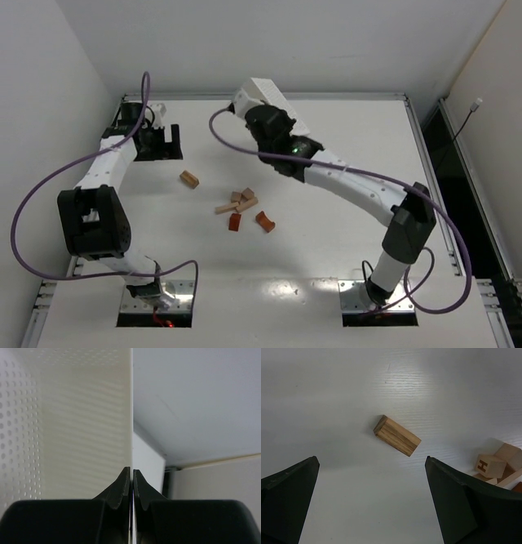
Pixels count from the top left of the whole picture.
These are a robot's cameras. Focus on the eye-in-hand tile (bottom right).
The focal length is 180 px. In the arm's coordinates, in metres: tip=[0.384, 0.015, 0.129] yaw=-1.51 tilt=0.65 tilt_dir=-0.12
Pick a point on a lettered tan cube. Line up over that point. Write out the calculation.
Lettered tan cube: at (491, 465)
Spot straight below the gripper: (363, 432)
Offset right in the image: about 0.199 m
Offset up in the image: about -0.056 m
Image right, in the arm's axes = (cos(yaw), sin(yaw)) = (cos(-1.51), sin(-1.51)) = (0.061, -0.998)
Image up, in the arm's axes = (-sin(yaw), cos(yaw)) = (0.998, 0.061)
Move = offset right * image right + offset up * image up = 0.199 * (0.061, -0.998) + (-0.056) * (0.998, 0.061) = (-0.044, -0.202) m
Goal = tip + move = (0.384, 0.015) + (-0.044, -0.202) = (0.340, -0.187) m
Length of the move = sqrt((-0.044)^2 + (-0.202)^2) = 0.207 m
Lined up already (within 0.02 m)? 0.207 >= 0.02, so no
